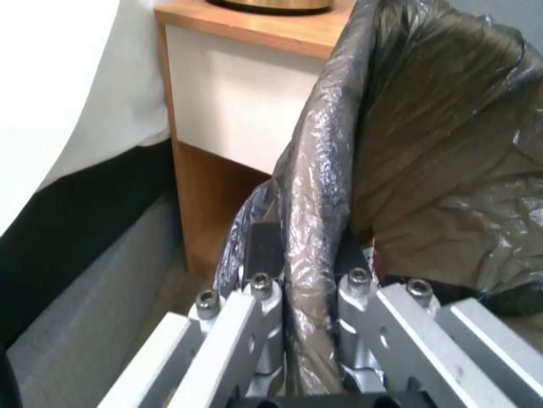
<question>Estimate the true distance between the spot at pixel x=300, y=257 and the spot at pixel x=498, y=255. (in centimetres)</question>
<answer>17.9 cm</answer>
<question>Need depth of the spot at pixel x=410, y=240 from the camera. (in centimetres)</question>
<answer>21.4 cm</answer>
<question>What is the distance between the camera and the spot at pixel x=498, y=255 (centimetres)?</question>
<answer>19.6 cm</answer>
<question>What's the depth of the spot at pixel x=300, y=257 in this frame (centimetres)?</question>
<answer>10.4 cm</answer>
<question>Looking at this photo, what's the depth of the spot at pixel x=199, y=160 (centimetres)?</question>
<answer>57.5 cm</answer>
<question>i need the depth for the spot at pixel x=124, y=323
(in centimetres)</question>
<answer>51.0 cm</answer>
